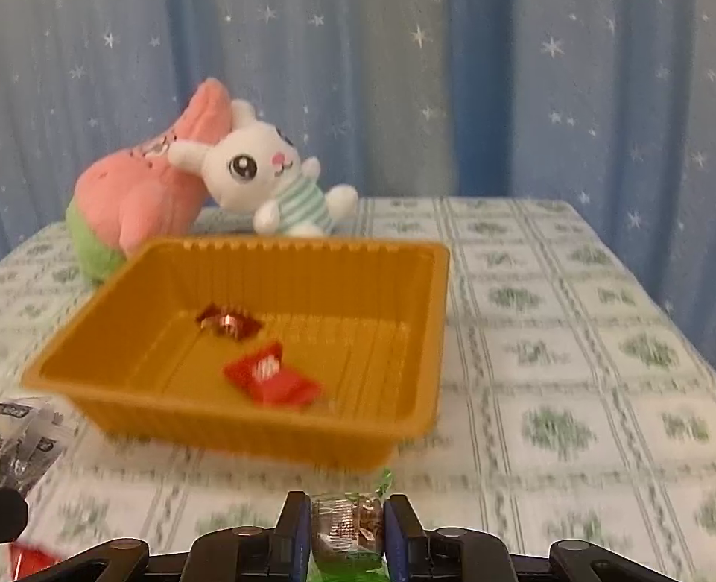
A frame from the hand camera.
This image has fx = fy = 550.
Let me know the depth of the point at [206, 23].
0.846 metres
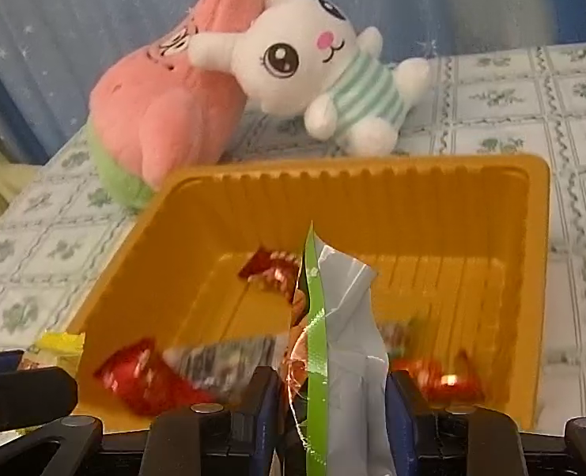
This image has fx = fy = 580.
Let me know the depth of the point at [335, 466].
0.120 metres
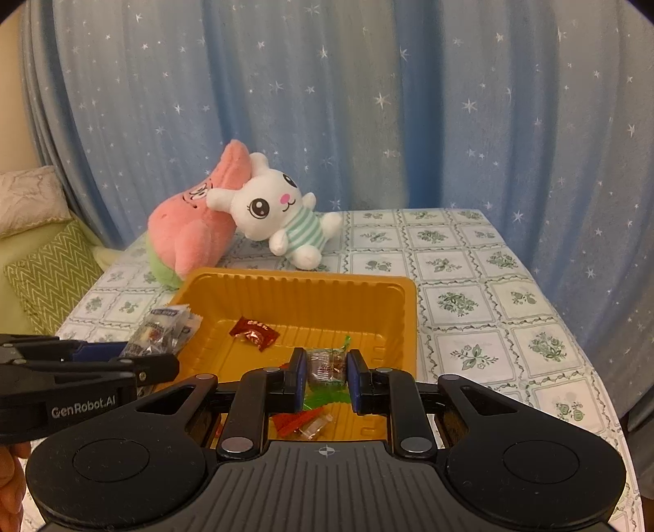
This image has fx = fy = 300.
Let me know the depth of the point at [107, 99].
0.699 metres
